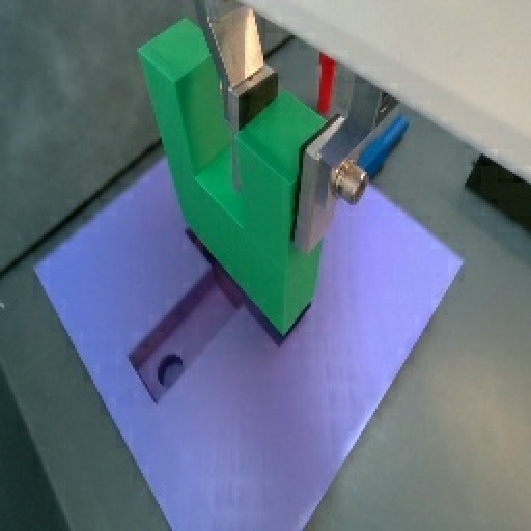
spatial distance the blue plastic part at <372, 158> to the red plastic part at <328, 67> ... 9 centimetres.
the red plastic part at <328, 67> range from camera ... 35 centimetres.
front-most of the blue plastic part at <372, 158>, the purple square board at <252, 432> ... The purple square board.
